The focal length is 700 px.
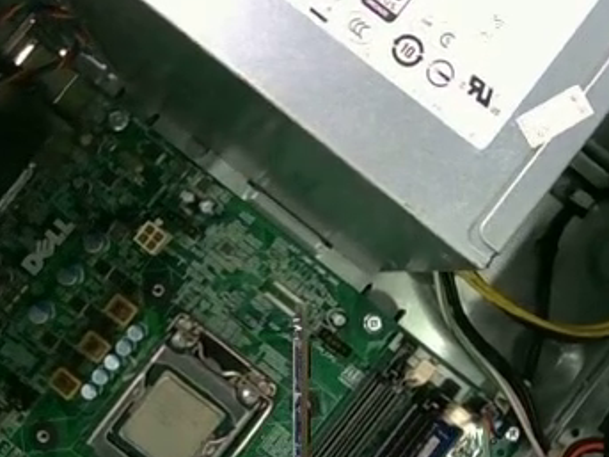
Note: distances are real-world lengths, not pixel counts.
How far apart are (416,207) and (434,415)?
0.148 metres

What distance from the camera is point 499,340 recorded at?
0.301 meters

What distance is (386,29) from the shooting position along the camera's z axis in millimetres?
149

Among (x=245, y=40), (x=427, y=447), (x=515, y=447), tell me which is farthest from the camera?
(x=515, y=447)

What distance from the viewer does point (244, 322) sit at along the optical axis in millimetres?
283

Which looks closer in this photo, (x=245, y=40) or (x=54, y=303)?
(x=245, y=40)

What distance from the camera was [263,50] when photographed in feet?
0.482

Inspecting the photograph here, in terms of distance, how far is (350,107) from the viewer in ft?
0.485

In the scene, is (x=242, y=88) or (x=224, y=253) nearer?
(x=242, y=88)

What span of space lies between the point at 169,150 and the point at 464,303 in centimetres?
13.8

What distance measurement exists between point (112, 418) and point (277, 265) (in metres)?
0.090

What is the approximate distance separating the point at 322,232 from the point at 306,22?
0.472 ft

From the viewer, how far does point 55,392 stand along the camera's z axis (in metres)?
0.276

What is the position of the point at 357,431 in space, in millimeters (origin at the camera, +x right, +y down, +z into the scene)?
(21, 81, 280)

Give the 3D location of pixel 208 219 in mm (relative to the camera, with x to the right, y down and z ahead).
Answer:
(-39, -3, 285)

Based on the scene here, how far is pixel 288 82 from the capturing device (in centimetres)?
14.7

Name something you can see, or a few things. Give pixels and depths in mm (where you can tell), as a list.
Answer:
- ram (299,399)
- processor socket (166,425): 272 mm

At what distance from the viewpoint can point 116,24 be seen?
7.33 inches
